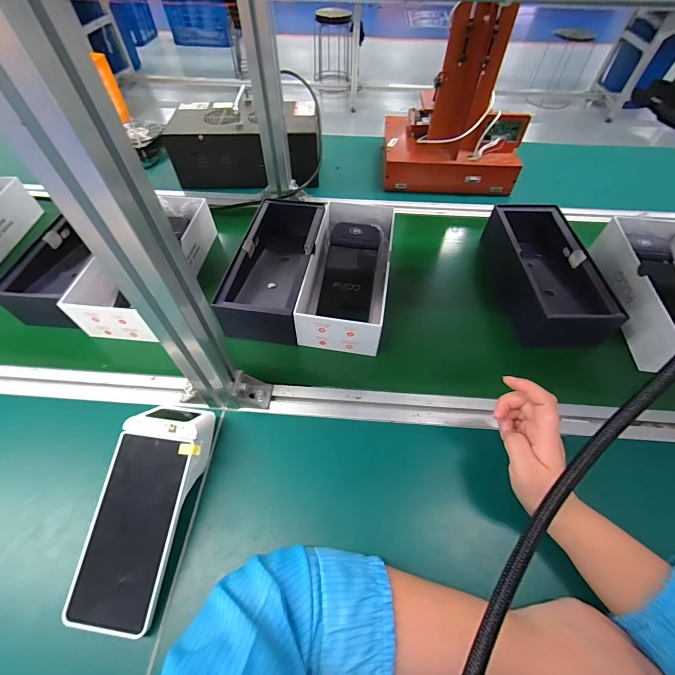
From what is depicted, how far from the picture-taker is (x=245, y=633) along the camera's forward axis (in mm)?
224

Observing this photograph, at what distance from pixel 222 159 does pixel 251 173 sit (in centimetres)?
6.1

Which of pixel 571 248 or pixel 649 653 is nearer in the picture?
pixel 649 653

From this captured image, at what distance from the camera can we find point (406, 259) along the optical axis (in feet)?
2.703

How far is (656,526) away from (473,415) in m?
0.263

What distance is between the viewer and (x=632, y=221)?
0.538 metres

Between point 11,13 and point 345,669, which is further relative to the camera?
point 345,669

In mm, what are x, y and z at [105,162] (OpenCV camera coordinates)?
(-129, -97, 187)

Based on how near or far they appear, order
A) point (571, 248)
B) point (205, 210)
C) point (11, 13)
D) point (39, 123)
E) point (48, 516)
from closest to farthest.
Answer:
point (11, 13), point (39, 123), point (48, 516), point (571, 248), point (205, 210)

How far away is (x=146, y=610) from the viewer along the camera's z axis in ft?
0.996

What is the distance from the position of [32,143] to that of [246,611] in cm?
32.0

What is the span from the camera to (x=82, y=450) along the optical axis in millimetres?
409

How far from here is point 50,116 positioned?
161mm

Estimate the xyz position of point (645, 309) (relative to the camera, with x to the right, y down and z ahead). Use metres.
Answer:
(0.441, -0.040, 0.479)

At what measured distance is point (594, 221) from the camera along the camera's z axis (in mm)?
623

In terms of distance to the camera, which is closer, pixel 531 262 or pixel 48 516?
pixel 48 516

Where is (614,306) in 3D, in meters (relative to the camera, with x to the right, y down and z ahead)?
(0.375, -0.042, 0.453)

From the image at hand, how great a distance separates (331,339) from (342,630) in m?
0.307

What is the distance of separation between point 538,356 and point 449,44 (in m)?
0.551

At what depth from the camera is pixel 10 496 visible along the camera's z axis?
0.378 m

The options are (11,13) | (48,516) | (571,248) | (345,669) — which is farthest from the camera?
(571,248)

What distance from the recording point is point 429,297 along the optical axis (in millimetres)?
827

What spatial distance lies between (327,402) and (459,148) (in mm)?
575
